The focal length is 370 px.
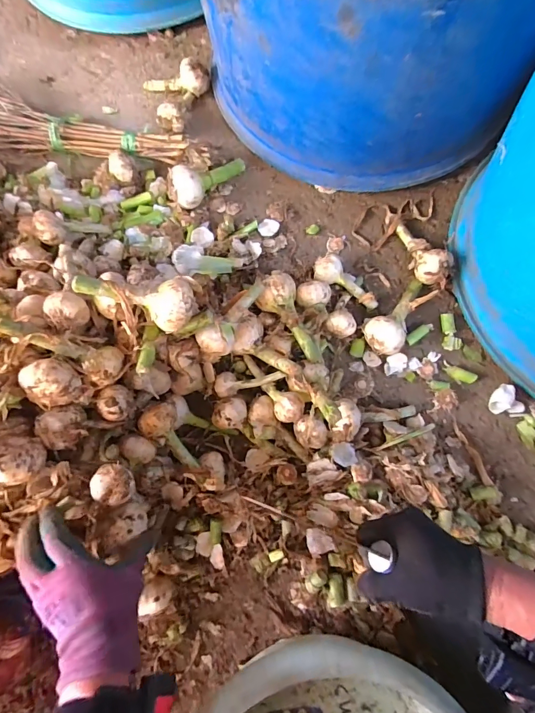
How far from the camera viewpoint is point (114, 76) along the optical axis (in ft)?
2.439

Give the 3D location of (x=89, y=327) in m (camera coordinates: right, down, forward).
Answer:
(-0.224, -0.037, 0.463)

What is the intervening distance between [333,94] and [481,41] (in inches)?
6.55

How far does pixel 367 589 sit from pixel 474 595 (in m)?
0.083

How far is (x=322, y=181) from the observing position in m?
0.638

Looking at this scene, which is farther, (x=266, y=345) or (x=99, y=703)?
(x=266, y=345)

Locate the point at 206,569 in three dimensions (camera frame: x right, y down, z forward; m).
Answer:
(-0.083, 0.291, 0.501)

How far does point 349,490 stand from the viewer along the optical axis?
1.521 ft

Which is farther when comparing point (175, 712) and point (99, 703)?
point (175, 712)

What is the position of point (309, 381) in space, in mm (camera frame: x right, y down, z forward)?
(58, 34, 510)

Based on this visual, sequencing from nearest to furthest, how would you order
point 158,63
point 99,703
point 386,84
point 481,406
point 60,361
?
point 99,703
point 60,361
point 386,84
point 481,406
point 158,63

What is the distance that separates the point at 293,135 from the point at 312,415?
0.440m

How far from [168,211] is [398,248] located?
398 millimetres

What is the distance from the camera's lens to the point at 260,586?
0.496m

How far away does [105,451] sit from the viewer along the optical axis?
42.1cm

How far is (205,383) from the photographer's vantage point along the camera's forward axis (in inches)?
21.33

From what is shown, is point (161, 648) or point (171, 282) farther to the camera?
point (161, 648)

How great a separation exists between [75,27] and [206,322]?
774mm

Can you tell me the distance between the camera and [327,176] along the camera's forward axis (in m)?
0.630

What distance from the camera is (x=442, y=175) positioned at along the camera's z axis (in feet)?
2.129

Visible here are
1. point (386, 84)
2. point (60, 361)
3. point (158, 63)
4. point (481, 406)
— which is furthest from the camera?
point (158, 63)

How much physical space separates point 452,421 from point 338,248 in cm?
32.7

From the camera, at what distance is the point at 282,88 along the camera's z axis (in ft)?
1.677
